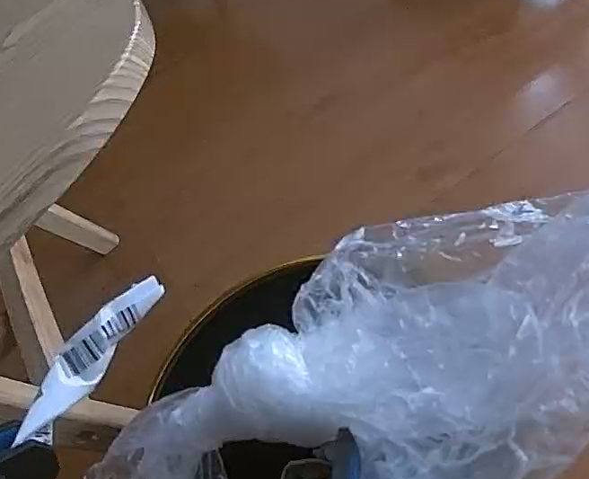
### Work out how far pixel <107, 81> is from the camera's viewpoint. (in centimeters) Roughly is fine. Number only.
21

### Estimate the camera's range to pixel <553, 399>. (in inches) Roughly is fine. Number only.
3

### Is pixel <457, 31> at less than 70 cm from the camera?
No

